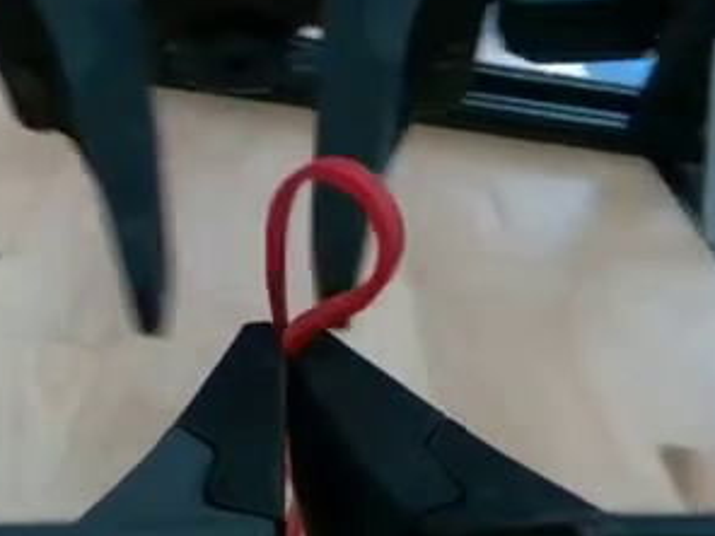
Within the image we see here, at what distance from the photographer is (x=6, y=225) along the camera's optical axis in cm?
35.8

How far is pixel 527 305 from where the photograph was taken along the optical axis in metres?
0.41

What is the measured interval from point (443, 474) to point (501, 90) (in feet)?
1.71

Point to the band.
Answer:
[332,230]

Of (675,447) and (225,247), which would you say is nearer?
(675,447)

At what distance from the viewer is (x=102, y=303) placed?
337 mm

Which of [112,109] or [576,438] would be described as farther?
[576,438]

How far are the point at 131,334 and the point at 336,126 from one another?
0.778ft

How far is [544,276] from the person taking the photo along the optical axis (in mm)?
430

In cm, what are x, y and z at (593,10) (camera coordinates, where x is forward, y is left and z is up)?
(17.8, -5.0, 5.6)

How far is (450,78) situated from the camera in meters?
0.16

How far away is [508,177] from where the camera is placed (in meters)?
0.50

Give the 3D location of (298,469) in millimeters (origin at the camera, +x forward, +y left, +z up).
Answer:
(93, 7, -23)

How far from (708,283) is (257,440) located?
43.1 cm

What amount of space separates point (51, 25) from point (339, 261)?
5.9cm

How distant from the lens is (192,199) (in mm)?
411

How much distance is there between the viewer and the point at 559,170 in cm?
52.2

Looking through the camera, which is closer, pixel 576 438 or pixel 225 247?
pixel 576 438
